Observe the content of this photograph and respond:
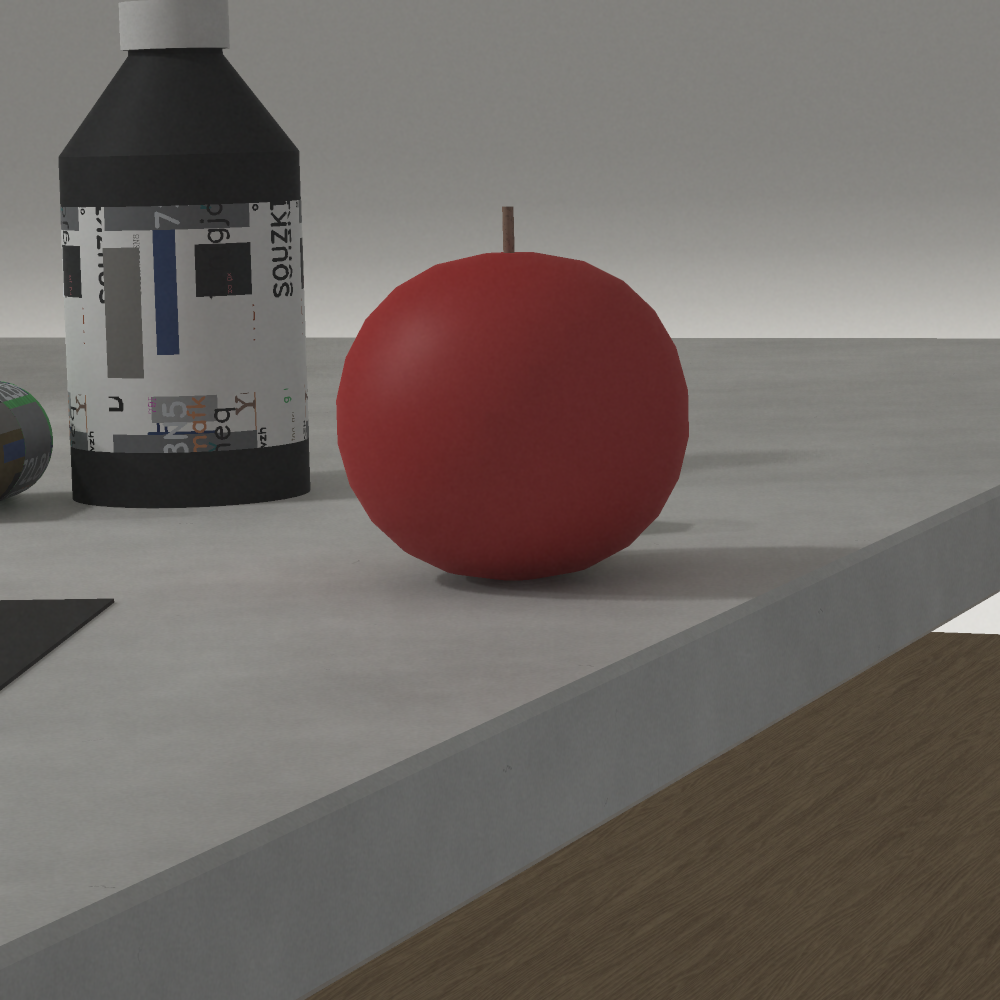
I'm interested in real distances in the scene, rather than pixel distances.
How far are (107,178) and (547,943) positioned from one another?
2.420 metres

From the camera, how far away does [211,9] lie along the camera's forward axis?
2.878 ft

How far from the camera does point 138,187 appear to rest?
2.823 ft

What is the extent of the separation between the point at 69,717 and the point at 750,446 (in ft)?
1.517

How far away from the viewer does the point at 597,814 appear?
590mm

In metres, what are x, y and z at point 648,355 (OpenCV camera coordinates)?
(0.032, -0.031, 0.692)

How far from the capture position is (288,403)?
2.898 ft

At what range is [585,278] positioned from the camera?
0.696 m

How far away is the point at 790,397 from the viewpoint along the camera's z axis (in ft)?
3.819

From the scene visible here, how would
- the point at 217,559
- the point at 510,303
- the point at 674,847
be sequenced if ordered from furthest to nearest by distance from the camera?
the point at 674,847 > the point at 217,559 > the point at 510,303

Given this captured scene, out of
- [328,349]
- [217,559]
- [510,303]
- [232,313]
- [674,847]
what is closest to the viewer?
[510,303]

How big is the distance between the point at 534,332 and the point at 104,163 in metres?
0.222

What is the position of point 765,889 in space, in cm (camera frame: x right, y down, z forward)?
(28.2, 41.3, 342.2)

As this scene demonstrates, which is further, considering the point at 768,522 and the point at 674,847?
the point at 674,847

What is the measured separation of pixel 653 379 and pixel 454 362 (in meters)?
0.044

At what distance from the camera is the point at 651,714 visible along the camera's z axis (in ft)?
2.019

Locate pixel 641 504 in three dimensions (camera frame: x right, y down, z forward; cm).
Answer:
(3.1, 0.1, 69.6)

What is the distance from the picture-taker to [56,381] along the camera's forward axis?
133.3cm

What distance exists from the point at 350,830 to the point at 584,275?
232mm

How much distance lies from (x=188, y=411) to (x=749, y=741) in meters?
3.414

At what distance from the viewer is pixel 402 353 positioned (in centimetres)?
68.7

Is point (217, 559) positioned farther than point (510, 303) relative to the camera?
Yes

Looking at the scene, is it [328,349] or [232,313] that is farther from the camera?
[328,349]
